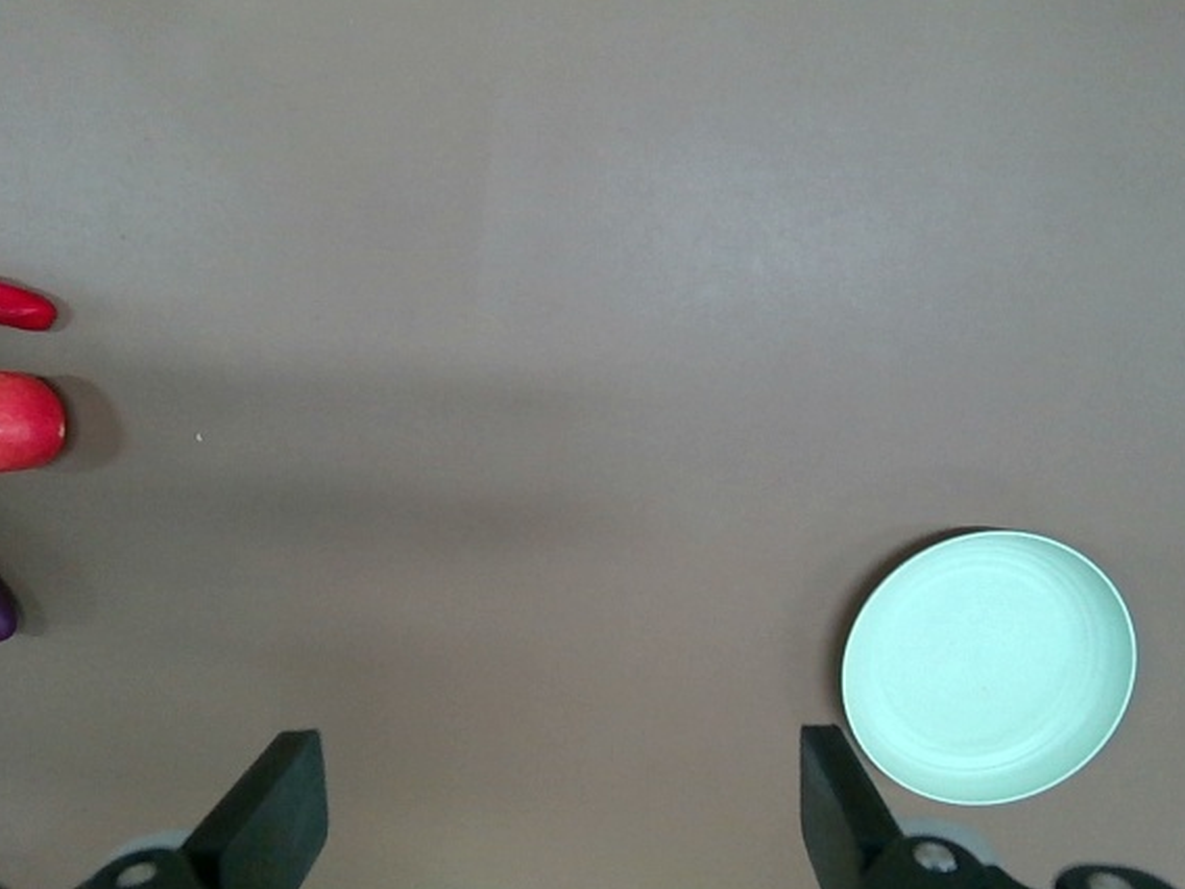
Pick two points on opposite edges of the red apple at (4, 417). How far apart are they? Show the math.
Physical span ≈ 6.7 cm
Edge pixels: (4, 372), (4, 470)
Span in the image = 470 - 372 = 98 px
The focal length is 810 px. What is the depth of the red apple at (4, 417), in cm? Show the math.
Distance from the camera = focal length × physical span / span in the image = 810 × 6.7 / 98 = 55.4 cm
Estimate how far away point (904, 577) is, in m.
0.614
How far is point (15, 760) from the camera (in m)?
0.653
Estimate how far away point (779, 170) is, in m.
0.569
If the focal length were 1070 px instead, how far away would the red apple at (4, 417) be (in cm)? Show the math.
Distance from the camera = focal length × physical span / span in the image = 1070 × 6.7 / 98 = 73.2 cm
